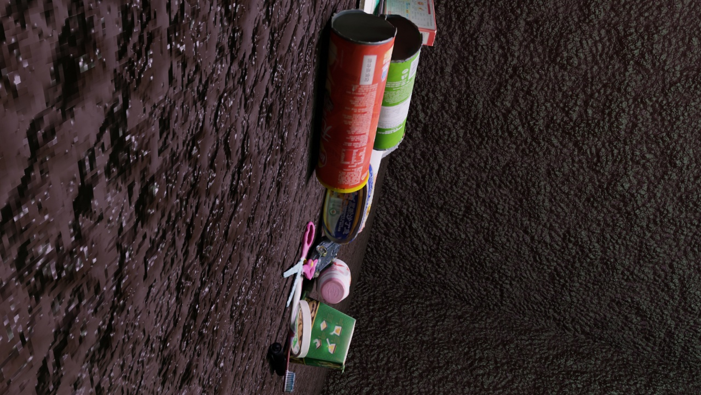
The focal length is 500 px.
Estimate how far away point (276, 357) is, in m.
0.745
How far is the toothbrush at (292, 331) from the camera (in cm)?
74.1
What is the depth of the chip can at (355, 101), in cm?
58.6
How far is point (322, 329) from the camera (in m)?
0.847
